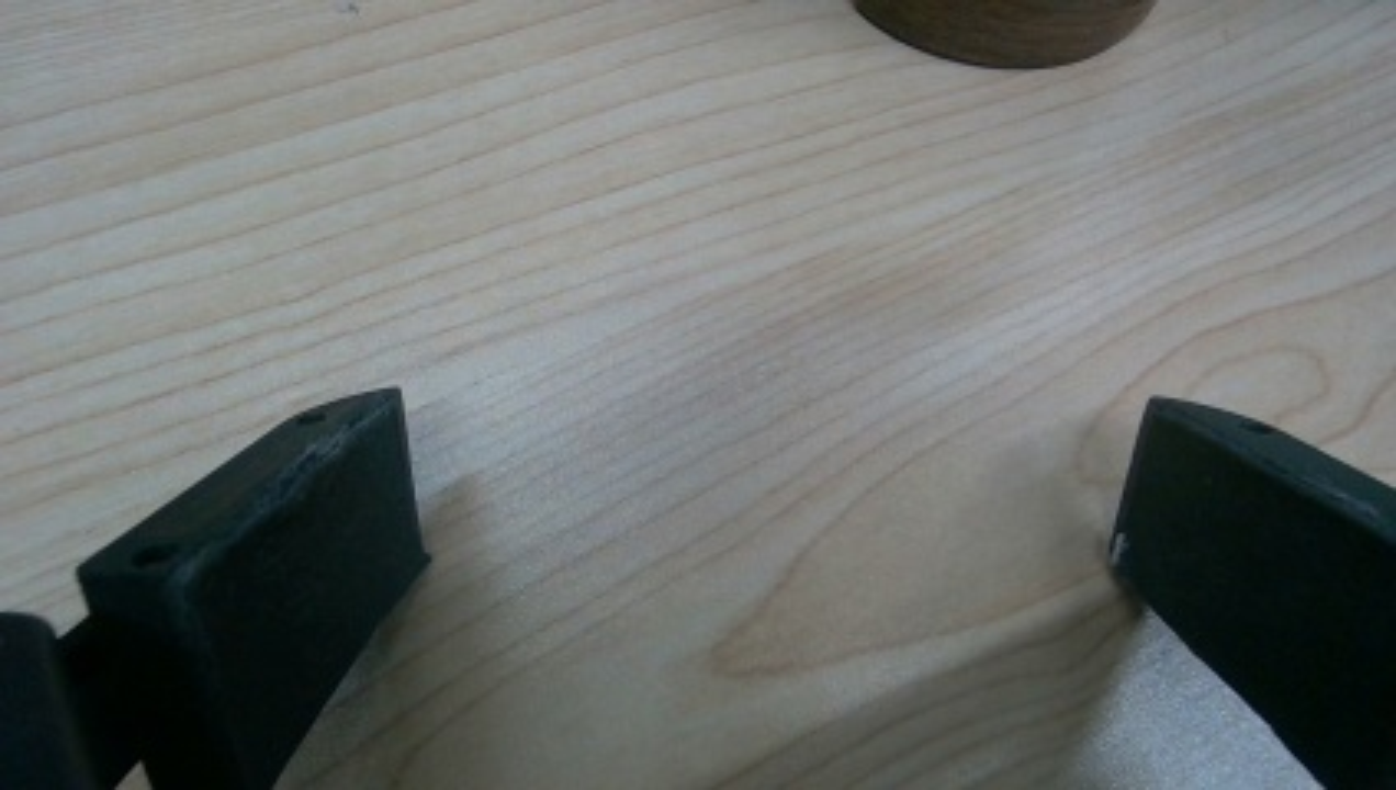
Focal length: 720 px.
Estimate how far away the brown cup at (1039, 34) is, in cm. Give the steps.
Physical span ≈ 4.4 cm
Edge pixels: (890, 34), (1127, 34)
Span in the image = 1127 - 890 = 237 px
Depth = focal length × physical span / span in the image = 720 × 4.4 / 237 = 13.4 cm
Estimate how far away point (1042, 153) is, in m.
0.12
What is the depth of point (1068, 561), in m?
0.09
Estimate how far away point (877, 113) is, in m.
0.13
